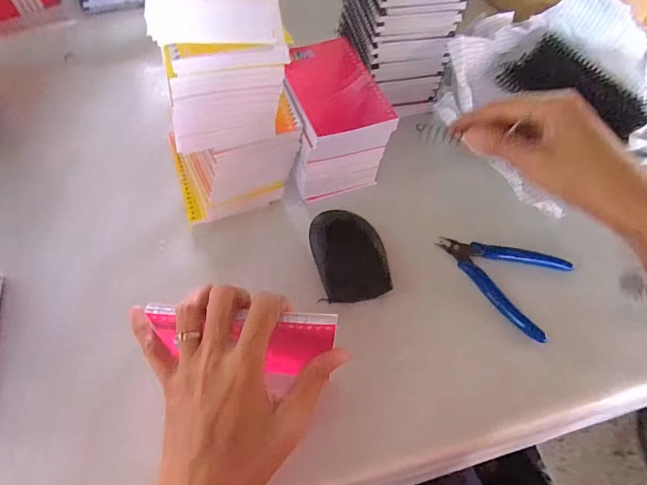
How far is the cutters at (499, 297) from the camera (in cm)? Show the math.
Edges: (439, 238), (546, 341)
Real span ~ 13.8 cm
Span in the image = sqrt((546 - 439)**2 + (341 - 238)**2) = 149 px
Focal length ~ 410 px
Depth = focal length * real span / span in the image = 410 * 13.8 / 149 = 38.0 cm
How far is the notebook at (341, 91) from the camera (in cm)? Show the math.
Edges: (323, 41), (358, 152)
Real span ~ 11.3 cm
Span in the image = sqrt((358 - 323)**2 + (152 - 41)**2) = 116 px
Depth = focal length * real span / span in the image = 410 * 11.3 / 116 = 39.9 cm
